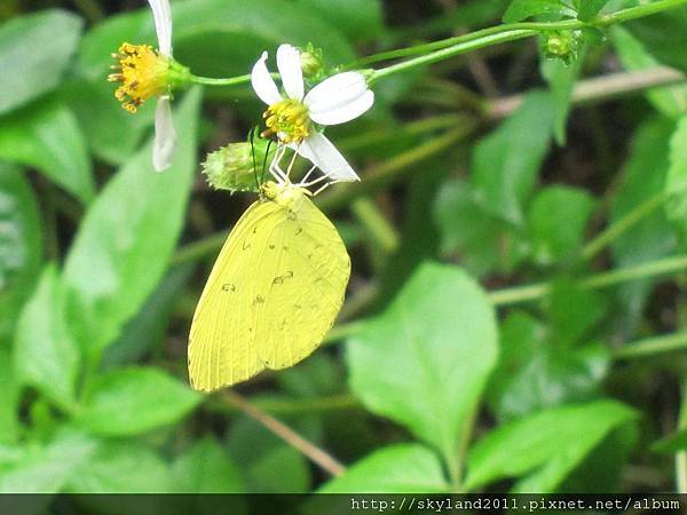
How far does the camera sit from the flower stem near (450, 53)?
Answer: About 0.145m from the camera.
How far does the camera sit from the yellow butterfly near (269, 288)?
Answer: About 0.178m from the camera.
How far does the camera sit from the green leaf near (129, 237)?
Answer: About 0.215m from the camera.
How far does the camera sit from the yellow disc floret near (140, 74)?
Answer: About 0.165m from the camera.
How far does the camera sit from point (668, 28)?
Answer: About 0.174m from the camera.
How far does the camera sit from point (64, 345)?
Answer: About 0.208m from the camera.
